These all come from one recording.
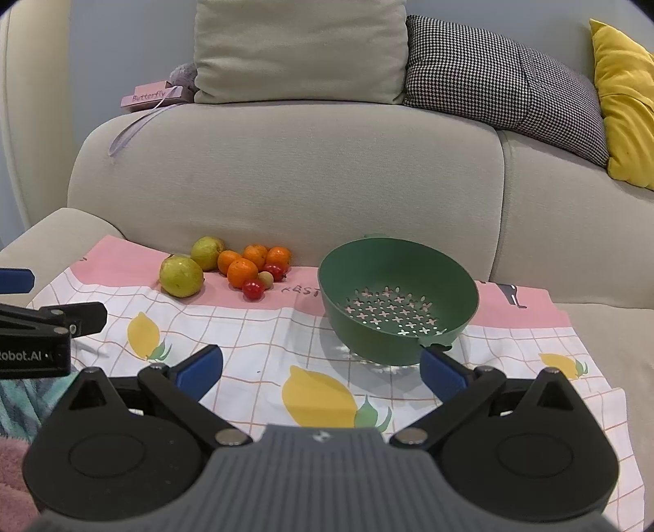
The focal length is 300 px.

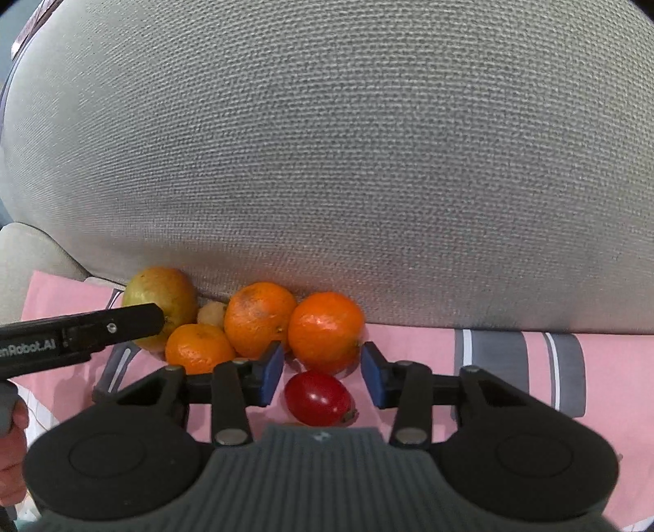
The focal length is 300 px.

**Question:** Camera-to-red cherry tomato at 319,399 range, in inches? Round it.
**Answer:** 5

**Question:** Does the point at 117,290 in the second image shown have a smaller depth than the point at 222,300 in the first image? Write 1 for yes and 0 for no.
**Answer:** 1

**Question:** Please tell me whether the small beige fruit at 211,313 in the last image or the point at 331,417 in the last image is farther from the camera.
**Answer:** small beige fruit at 211,313 in the last image

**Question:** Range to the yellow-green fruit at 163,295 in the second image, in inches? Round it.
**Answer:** 7

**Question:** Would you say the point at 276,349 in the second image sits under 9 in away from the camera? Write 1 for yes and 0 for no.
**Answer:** 1

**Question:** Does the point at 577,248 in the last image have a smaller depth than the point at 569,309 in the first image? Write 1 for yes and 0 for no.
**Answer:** 1

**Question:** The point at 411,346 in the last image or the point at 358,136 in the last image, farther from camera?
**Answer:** point at 411,346 in the last image

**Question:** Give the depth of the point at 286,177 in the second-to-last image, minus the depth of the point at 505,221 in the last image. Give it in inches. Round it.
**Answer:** 15

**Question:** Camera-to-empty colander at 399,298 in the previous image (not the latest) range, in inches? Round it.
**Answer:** 18

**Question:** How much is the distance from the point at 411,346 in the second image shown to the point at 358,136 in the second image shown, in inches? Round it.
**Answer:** 4

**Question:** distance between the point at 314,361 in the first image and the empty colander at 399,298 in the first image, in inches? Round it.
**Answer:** 7

